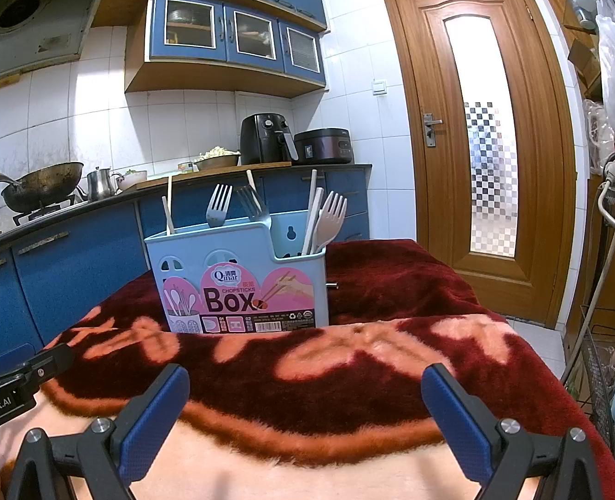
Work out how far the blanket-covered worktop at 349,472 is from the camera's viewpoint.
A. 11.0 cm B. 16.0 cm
A.
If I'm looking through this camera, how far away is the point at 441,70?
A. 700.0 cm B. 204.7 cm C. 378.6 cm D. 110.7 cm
D.
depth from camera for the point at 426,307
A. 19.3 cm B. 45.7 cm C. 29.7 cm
C.
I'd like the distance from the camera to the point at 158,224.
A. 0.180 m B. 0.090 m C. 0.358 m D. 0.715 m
D.
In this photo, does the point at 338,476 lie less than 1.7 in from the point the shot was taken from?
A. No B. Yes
A.
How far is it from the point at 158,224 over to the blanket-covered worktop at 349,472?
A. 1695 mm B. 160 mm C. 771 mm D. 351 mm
C.
